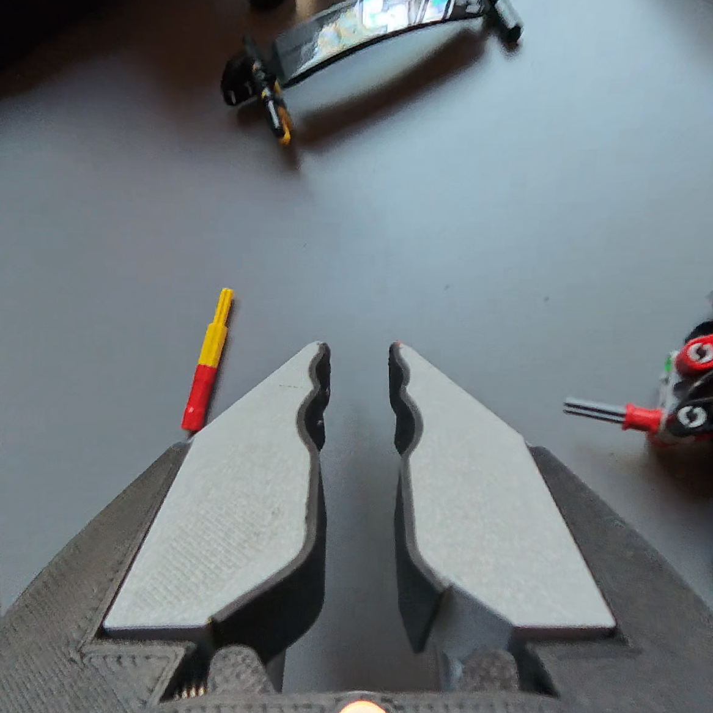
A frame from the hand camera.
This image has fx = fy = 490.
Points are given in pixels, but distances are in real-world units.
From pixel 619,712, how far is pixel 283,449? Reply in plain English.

I get 0.063 meters.

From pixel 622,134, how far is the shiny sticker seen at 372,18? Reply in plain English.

I get 0.101 meters.

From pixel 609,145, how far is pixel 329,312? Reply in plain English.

I get 0.111 meters.

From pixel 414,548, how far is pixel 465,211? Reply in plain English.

I get 0.138 meters.

